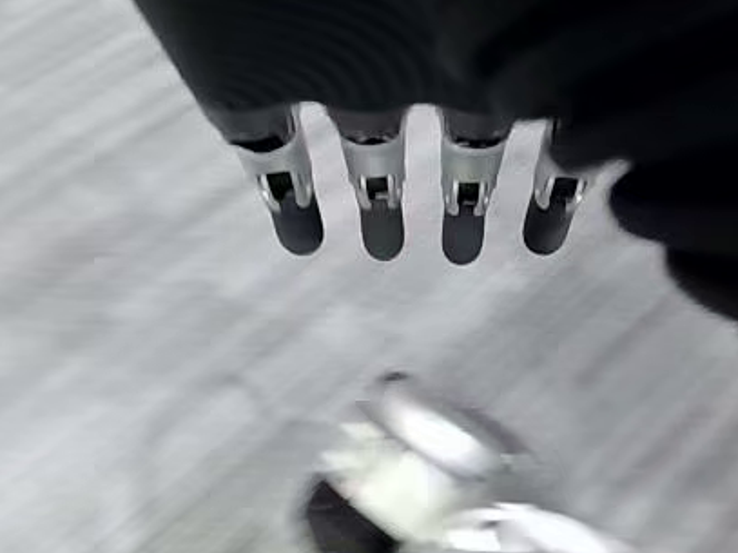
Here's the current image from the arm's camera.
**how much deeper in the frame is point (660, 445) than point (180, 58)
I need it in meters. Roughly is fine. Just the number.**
0.51

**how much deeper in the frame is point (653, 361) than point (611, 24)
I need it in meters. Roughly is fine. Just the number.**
0.58

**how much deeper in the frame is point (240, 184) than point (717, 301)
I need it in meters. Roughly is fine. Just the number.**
0.55

